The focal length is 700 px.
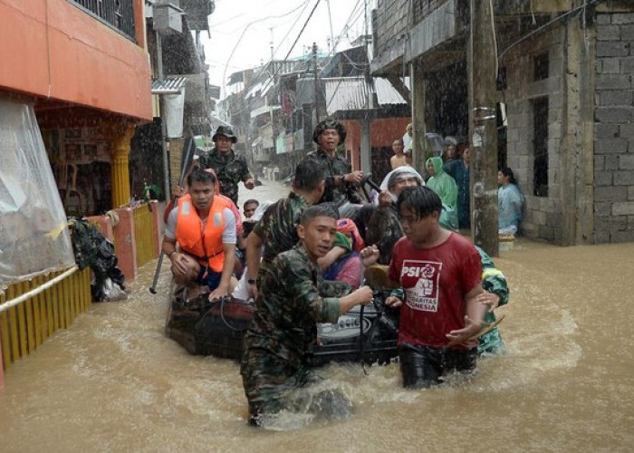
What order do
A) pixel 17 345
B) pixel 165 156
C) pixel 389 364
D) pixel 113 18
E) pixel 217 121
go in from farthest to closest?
1. pixel 217 121
2. pixel 165 156
3. pixel 113 18
4. pixel 17 345
5. pixel 389 364

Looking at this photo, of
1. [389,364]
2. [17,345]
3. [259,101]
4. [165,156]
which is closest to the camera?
[389,364]

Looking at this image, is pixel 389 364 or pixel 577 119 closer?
pixel 389 364

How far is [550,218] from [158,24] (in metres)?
12.6

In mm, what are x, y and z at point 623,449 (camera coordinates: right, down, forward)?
(1706, 1242, 3902)

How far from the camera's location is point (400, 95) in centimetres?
2217

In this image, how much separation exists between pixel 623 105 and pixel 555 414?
8.35 m

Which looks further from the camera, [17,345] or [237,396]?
[17,345]

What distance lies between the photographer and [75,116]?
461 inches

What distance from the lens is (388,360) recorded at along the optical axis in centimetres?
525

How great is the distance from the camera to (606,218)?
1154 centimetres

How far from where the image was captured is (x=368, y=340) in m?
5.25

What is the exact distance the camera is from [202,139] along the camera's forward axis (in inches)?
1442

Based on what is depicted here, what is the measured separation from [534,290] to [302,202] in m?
4.38

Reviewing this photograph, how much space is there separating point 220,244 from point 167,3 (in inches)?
586

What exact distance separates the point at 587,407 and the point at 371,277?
1657 mm

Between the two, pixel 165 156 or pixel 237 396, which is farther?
pixel 165 156

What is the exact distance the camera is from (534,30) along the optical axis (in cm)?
1220

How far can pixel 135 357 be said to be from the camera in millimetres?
6266

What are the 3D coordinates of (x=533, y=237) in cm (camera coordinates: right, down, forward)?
(394, 21, 1280)

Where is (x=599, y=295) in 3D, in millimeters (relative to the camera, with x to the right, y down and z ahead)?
(3228, 793, 8023)

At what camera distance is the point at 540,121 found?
42.5 feet

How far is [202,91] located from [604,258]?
55.6ft
